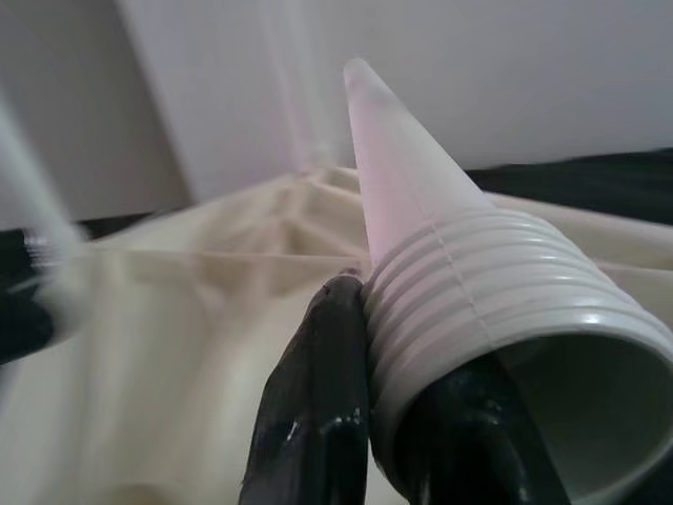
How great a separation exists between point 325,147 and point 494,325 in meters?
0.557

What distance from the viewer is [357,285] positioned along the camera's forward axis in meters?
0.078

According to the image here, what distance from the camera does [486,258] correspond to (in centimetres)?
6.5

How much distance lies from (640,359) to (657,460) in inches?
0.61

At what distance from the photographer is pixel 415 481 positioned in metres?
0.059

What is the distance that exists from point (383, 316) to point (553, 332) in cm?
2.5

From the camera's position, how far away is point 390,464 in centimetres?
6.3

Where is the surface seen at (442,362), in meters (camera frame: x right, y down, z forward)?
(0.014, 0.016, 0.057)

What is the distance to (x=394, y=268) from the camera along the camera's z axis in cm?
7.3

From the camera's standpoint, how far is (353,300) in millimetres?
73

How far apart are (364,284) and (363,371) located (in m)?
0.022

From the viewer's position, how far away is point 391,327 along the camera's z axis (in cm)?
6.7

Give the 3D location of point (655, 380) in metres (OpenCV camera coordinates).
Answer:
(0.047, 0.020, 0.062)

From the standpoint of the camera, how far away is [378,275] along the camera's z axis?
0.250 ft

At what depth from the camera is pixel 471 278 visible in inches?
2.46

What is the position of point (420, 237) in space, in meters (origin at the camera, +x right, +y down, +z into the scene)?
(0.015, -0.002, 0.074)
